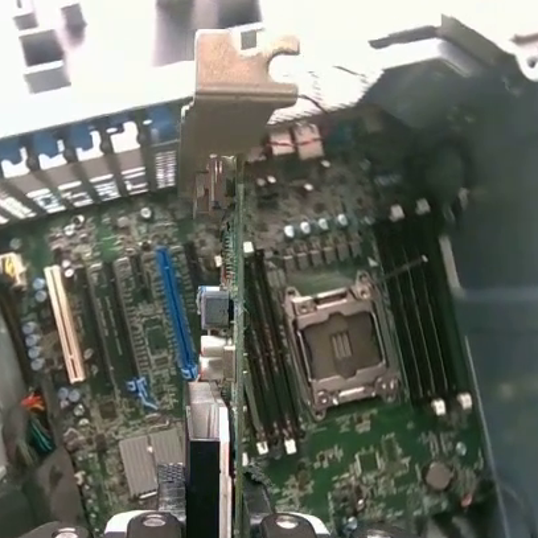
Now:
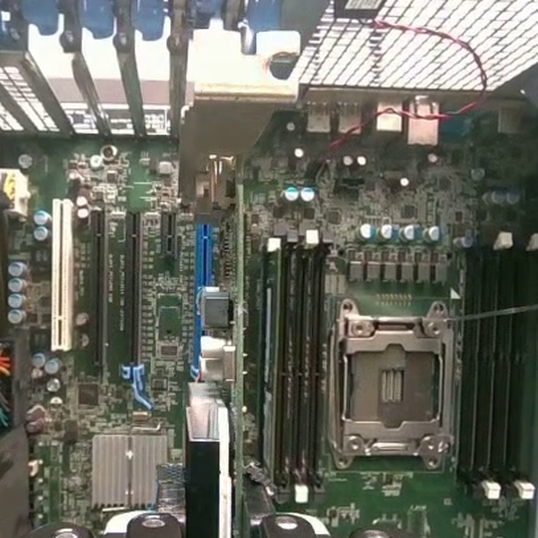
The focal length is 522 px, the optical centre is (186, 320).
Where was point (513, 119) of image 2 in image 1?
[377, 120]
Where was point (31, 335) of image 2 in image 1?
[52, 375]
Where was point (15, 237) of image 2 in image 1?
[21, 303]
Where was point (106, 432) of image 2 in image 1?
[128, 437]
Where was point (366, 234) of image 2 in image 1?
[290, 234]
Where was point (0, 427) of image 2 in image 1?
[46, 451]
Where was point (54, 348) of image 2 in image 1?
[73, 381]
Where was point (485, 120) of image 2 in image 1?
[358, 125]
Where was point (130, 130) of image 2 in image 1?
[89, 200]
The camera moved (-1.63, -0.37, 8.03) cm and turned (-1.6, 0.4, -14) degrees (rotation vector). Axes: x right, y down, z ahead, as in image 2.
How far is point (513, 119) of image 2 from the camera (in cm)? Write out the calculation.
Match in image 1: (377, 120)
Lens distortion: small
With the camera's turn undone = (377, 120) rotated by (1.6, -0.4, 14) degrees = (419, 156)
Shift in x = 419 - 513 = -94 px
Pixels from centre = 419 - 186 = 233 px
Depth = (focal length × move right - pixels from centre × move ahead) / shift = (522 × (-1.63) - 233 × 8.03) / (-94) = (-850.86 - 1870.99) / (-94) = -2721.85 / (-94) = 29.0 cm
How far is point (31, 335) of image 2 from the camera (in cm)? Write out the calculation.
Match in image 1: (52, 375)
Lens distortion: small
With the camera's turn undone = (52, 375) rotated by (1.6, -0.4, 14) degrees = (41, 326)
Shift in x = 41 - 31 = 10 px
Pixels from centre = 41 - 186 = -145 px
Depth = (focal length × move right - pixels from centre × move ahead) / shift = (522 × (-1.63) - (-145) × 8.03) / 10 = (-850.86 - (-1164.35)) / 10 = 313.49 / 10 = 31.3 cm
